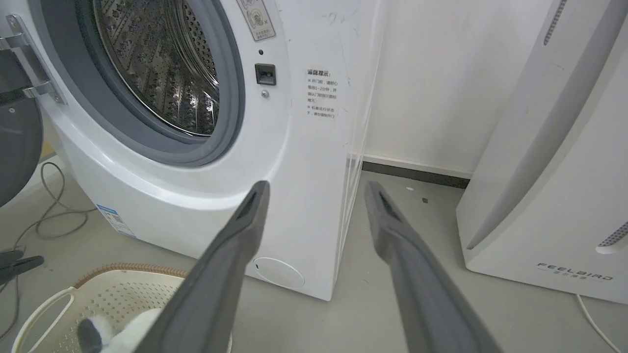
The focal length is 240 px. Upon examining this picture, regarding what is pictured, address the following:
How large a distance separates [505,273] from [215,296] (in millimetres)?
719

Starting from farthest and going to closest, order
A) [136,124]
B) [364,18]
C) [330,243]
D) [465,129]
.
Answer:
[465,129] > [136,124] > [330,243] > [364,18]

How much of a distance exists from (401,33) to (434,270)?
2.297 feet

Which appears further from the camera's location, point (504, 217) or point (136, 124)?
point (504, 217)

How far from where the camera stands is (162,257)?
2.070 ft

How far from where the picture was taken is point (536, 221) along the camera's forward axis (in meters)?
0.431

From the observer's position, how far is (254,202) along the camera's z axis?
96 mm

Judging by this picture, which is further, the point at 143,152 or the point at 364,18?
the point at 143,152

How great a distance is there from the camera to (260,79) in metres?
0.271

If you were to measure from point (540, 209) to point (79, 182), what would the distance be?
3.112ft

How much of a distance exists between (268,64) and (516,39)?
63.7 cm

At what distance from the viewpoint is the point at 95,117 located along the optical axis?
405 mm

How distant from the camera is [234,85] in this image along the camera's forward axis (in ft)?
0.932

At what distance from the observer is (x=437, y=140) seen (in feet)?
2.475

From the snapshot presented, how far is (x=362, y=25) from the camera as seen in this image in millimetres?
206

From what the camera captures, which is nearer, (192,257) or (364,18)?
(364,18)

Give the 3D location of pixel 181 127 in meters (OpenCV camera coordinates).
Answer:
(-0.272, -0.097, 0.497)

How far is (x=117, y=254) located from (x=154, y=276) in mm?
299

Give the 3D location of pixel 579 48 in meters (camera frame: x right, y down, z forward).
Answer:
(0.370, -0.174, 0.315)

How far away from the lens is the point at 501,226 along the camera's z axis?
48.4cm

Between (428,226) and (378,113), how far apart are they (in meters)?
0.377

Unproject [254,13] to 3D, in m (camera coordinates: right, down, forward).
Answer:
(-0.057, -0.155, 0.232)

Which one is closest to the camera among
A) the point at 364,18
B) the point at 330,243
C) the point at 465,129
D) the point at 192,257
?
the point at 364,18
